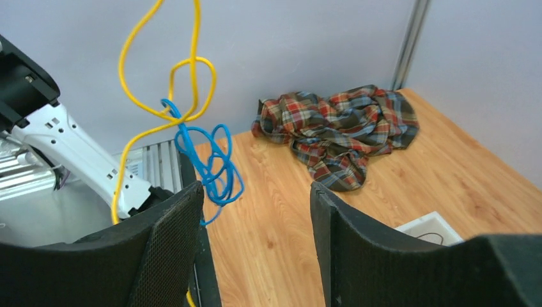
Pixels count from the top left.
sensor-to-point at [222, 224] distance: 0.587 metres
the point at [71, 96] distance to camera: 0.618 metres
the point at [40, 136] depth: 0.366 metres
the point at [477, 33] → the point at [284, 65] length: 0.453 metres
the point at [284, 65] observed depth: 0.734 metres
